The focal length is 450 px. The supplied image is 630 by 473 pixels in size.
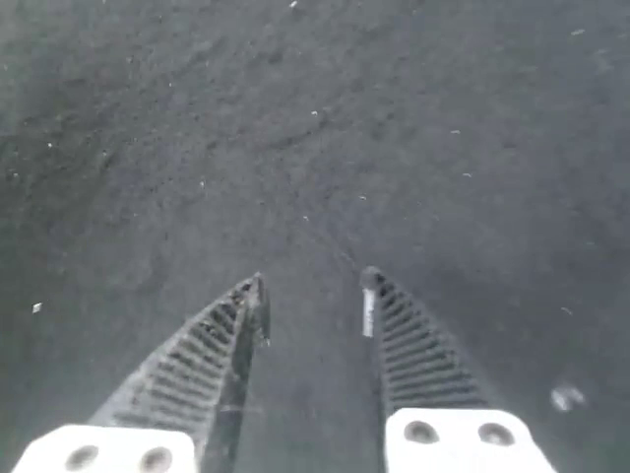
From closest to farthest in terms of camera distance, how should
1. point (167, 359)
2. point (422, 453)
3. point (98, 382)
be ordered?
point (422, 453)
point (167, 359)
point (98, 382)

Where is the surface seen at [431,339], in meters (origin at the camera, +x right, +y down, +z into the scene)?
(0.028, 0.025, 0.102)

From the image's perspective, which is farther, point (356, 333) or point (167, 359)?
point (356, 333)

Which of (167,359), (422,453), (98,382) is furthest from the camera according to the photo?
(98,382)

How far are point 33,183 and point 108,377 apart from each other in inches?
3.22

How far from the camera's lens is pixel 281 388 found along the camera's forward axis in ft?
0.587

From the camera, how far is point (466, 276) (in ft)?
0.603

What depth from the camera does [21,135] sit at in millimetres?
177

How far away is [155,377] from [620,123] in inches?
8.08

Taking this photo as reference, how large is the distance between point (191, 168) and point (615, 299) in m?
0.183

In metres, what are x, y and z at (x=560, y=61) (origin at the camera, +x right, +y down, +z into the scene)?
(0.106, -0.071, 0.189)

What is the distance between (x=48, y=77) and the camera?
17.8cm

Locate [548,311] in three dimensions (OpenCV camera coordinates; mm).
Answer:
(99, 34, 185)

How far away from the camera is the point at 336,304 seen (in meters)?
0.181

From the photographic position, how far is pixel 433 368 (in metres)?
0.094

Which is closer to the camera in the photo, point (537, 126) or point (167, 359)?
point (167, 359)

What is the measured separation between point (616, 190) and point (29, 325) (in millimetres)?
245

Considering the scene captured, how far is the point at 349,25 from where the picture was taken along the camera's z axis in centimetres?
18.5

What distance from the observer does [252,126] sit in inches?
7.15

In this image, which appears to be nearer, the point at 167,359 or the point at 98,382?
the point at 167,359

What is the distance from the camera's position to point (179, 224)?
0.588 feet

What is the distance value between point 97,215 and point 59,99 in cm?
4.9
